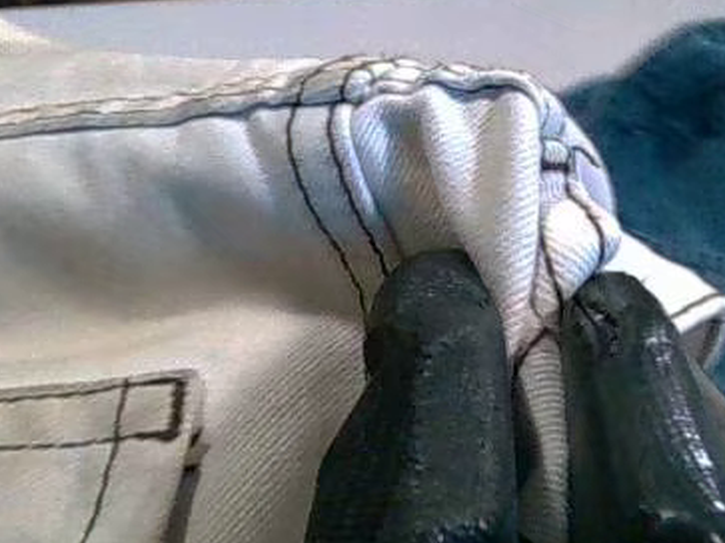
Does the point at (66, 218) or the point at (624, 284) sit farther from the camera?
point at (66, 218)
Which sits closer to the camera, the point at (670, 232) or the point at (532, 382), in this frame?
point at (532, 382)
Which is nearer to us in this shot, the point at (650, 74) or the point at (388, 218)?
point at (388, 218)
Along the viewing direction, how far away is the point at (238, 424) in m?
0.104
